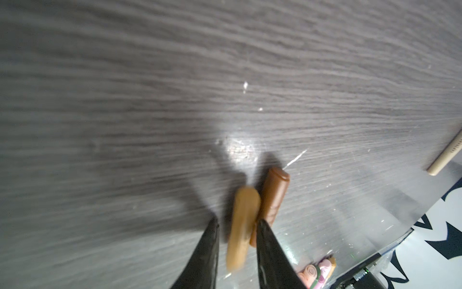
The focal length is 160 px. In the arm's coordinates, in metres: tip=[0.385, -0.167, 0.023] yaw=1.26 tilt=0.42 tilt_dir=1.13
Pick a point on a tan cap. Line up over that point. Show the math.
Tan cap: pixel (240, 225)
Going straight down, the gripper lands at: (235, 230)
Offset right in the picture ≈ 0.002 m
Offset up in the picture ≈ 0.008 m
Picture right, in the arm's axes = (cos(yaw), sin(yaw)) = (cos(1.26), sin(1.26)) = (0.306, 0.952)
Picture up, in the arm's axes = (-sin(yaw), cos(yaw)) = (-0.952, 0.306)
Move = offset right × picture right + offset up × picture up = 0.002 × (0.306, 0.952) + 0.008 × (-0.952, 0.306) = (-0.007, 0.004) m
Target = tip + move = (0.385, -0.167) + (-0.007, 0.004) = (0.378, -0.163) m
Distance to move = √((-0.007)² + 0.004²) = 0.008 m
Lined up before moving (within 0.02 m)? 0.008 < 0.02, so yes
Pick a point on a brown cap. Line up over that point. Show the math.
Brown cap: pixel (273, 197)
Going straight down, the gripper lands at: (235, 230)
Offset right in the picture ≈ 0.020 m
Offset up in the picture ≈ 0.021 m
Picture right, in the arm's axes = (cos(yaw), sin(yaw)) = (cos(1.26), sin(1.26)) = (0.306, 0.952)
Picture up, in the arm's axes = (-sin(yaw), cos(yaw)) = (-0.952, 0.306)
Move = offset right × picture right + offset up × picture up = 0.020 × (0.306, 0.952) + 0.021 × (-0.952, 0.306) = (-0.014, 0.025) m
Target = tip + move = (0.385, -0.167) + (-0.014, 0.025) = (0.371, -0.142) m
Distance to move = √((-0.014)² + 0.025²) = 0.029 m
Lined up before moving (within 0.02 m)? 0.029 ≥ 0.02, so no
